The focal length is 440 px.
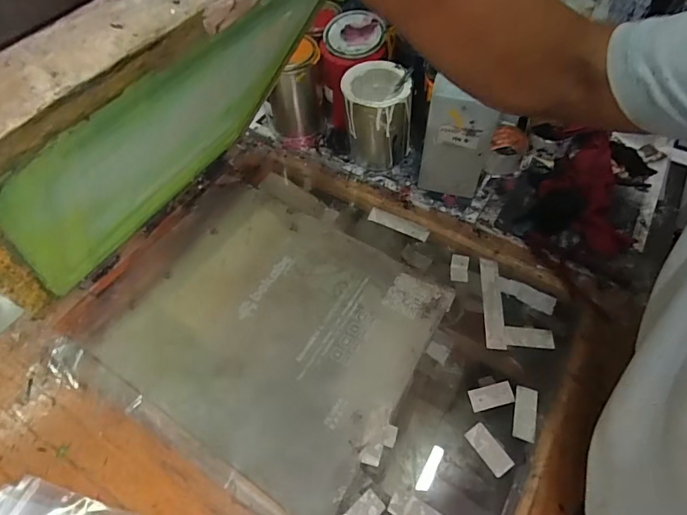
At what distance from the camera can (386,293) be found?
63.0 centimetres

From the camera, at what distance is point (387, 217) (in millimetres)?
702

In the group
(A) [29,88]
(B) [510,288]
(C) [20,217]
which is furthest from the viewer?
(B) [510,288]

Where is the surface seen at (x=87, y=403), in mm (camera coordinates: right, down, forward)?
(-313, 178, 562)

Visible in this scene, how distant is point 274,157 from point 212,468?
491 millimetres

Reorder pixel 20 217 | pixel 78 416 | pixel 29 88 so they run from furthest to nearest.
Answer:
1. pixel 78 416
2. pixel 20 217
3. pixel 29 88

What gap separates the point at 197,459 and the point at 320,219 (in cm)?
36.9

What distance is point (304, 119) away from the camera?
0.794 m

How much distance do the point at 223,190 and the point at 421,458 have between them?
0.502 meters

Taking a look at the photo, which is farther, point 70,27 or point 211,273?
point 211,273

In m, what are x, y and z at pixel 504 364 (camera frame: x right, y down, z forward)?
(0.210, 0.138, 0.574)

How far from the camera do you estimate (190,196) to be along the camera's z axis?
29.88 inches

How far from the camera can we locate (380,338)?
1.953 feet

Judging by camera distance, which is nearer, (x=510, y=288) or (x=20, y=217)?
(x=20, y=217)

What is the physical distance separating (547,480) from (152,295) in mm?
558

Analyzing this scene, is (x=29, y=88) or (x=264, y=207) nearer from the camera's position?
(x=29, y=88)

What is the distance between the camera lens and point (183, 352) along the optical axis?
0.596 meters

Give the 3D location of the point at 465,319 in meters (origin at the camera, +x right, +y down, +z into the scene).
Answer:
(0.169, 0.085, 0.606)

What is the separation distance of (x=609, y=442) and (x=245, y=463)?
0.378 meters

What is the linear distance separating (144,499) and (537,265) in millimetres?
581

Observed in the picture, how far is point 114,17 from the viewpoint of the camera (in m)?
0.223

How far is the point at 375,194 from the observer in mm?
730

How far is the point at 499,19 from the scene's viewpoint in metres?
0.298
